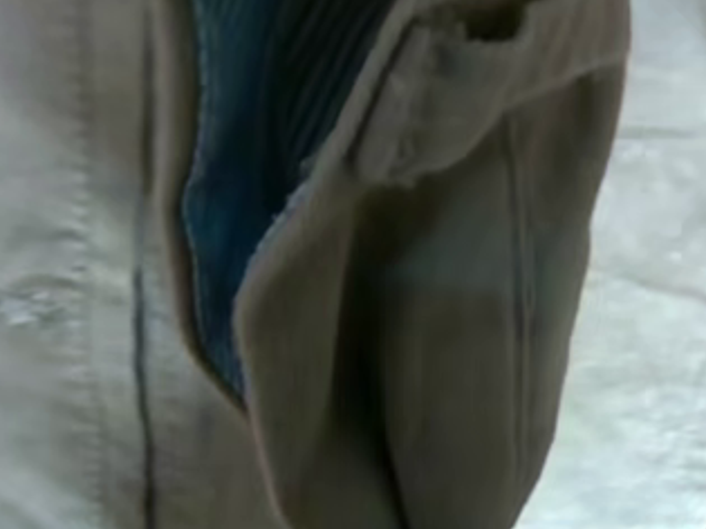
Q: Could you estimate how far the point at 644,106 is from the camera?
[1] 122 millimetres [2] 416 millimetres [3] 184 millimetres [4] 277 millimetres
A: 3
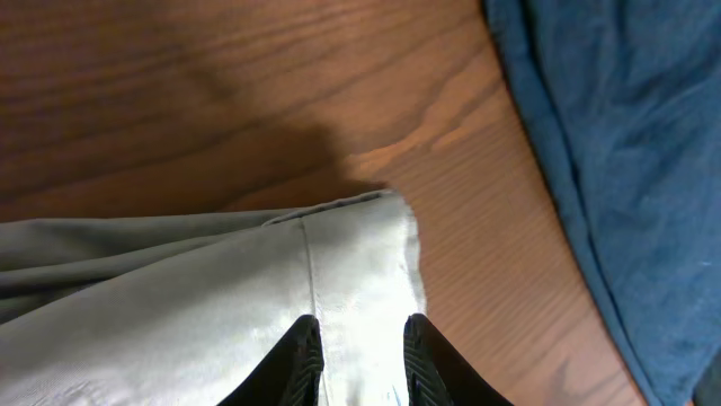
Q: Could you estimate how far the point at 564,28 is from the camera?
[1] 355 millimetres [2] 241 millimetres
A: 2
